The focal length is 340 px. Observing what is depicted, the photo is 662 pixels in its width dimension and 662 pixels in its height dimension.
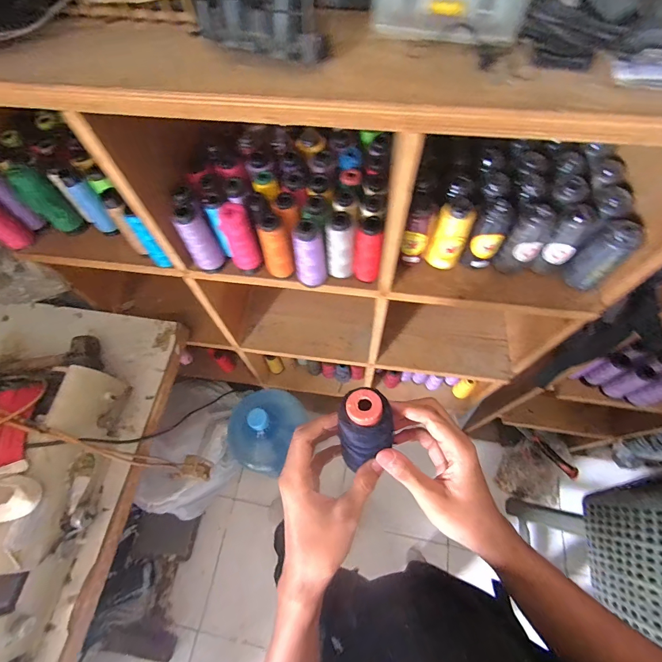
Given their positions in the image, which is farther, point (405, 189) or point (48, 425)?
point (48, 425)

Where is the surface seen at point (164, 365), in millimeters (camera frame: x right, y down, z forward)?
(-383, 79, 784)

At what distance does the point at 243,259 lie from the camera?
0.54 meters

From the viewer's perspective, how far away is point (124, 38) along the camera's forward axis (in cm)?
36.9

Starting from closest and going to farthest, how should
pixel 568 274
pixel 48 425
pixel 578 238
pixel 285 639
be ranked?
pixel 285 639 → pixel 578 238 → pixel 568 274 → pixel 48 425

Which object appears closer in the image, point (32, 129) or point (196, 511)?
point (32, 129)

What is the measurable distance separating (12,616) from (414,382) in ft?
3.28

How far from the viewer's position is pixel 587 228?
44.9 cm

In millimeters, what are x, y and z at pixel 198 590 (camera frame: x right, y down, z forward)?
(-455, 894, 1178)

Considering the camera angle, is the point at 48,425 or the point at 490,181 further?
the point at 48,425

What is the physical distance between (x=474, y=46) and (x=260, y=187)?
0.31 meters

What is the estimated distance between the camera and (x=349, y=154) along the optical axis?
0.51 meters

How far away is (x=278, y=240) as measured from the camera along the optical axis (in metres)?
0.48

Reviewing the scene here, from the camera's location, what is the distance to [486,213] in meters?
0.46

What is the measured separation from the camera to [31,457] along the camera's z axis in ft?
1.88

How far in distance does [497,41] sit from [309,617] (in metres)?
0.52

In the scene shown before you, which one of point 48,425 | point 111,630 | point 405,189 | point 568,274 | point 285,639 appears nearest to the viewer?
point 285,639

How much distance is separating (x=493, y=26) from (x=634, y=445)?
1.16 m

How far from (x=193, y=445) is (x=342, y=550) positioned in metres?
0.92

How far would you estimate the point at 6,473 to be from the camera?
54.5 cm

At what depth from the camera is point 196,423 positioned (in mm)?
1168

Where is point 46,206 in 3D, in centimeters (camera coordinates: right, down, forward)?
(-45.6, -19.9, 54.8)

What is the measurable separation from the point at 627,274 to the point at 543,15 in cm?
35.5
